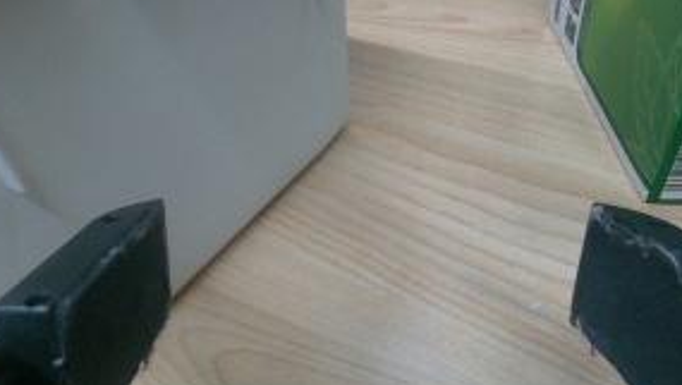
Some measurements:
Query: Depth reading at the box wall at pixel (x=77, y=77) (centimetres)? Format: JSON
Result: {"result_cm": 10.6}
Query: Please tell me whether pixel (x=357, y=225) or pixel (x=374, y=75) is farther from the camera. Format: JSON
Result: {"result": "pixel (x=374, y=75)"}
Query: Please report the distance between the lens and pixel (x=151, y=319). Give it in centimetres. Format: JSON
Result: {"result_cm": 8.5}
Query: closest to cam between pixel (x=341, y=46) and pixel (x=599, y=271)? Format: JSON
Result: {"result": "pixel (x=599, y=271)"}
Query: What is the distance between the camera and pixel (x=27, y=80) (centimetres)? Format: JSON
Result: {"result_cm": 9.7}
